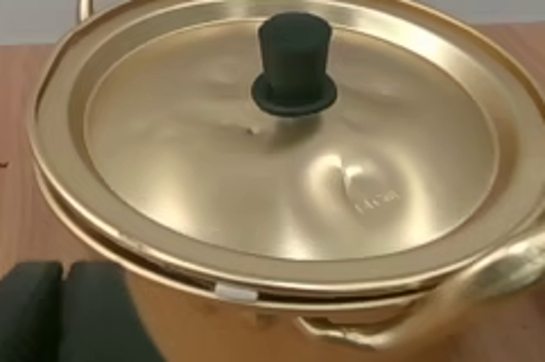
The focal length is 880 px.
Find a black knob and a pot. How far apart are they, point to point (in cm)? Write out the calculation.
Black knob: pixel (295, 87), depth ~ 27.6 cm
Pot: pixel (315, 166), depth ~ 26.2 cm
Offset in the image plane ~ 2.4 cm
Depth offset = 27.6 - 26.2 = 1.4 cm
Total distance = sqrt(offset in the image plane**2 + depth offset**2) = sqrt(2.4**2 + 1.4**2) = 2.8 cm
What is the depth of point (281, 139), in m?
0.272
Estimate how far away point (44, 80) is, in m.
0.296
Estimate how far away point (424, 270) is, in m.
0.220
